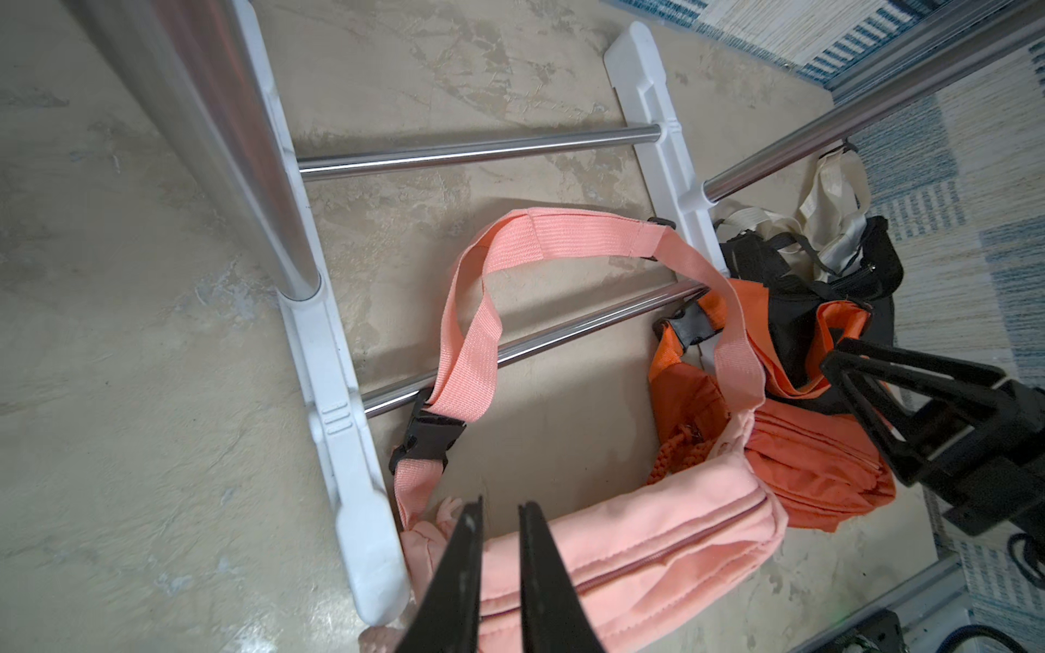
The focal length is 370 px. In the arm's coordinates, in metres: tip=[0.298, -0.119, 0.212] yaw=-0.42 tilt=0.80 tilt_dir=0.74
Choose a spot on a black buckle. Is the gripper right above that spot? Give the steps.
Black buckle: at (433, 431)
Where the gripper would land: (409, 457)
Gap right in the picture: about 0.013 m
Gap up in the picture: about 0.016 m
Picture right, in the arm's axes = (cos(yaw), sin(yaw)) = (cos(-0.42), sin(-0.42)) = (0.913, -0.408)
Picture up, in the arm's axes = (-sin(yaw), cos(yaw)) = (0.408, 0.913)
Move = gap right * picture right + gap up * picture up = 0.013 * (0.913, -0.408) + 0.016 * (0.408, 0.913) = (0.018, 0.009) m
New position = tip + move = (0.298, -0.119) + (0.018, 0.009) = (0.316, -0.110) m
Length of the move = sqrt(0.018^2 + 0.009^2) = 0.02012 m
Lined up (within 0.02 m)? 0.02012 >= 0.02, so no
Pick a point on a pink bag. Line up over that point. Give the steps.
Pink bag: at (658, 549)
Where the gripper would land: (409, 457)
Gap right in the picture: about 0.151 m
Gap up in the picture: about -0.053 m
Picture right, in the arm's axes = (cos(yaw), sin(yaw)) = (cos(-0.42), sin(-0.42)) = (0.913, -0.408)
Picture up, in the arm's axes = (-sin(yaw), cos(yaw)) = (0.408, 0.913)
Move = gap right * picture right + gap up * picture up = 0.151 * (0.913, -0.408) + (-0.053) * (0.408, 0.913) = (0.116, -0.110) m
New position = tip + move = (0.298, -0.119) + (0.116, -0.110) = (0.414, -0.229) m
Length of the move = sqrt(0.116^2 + (-0.110)^2) = 0.160 m
Lined up already (within 0.02 m)? 0.160 >= 0.02, so no
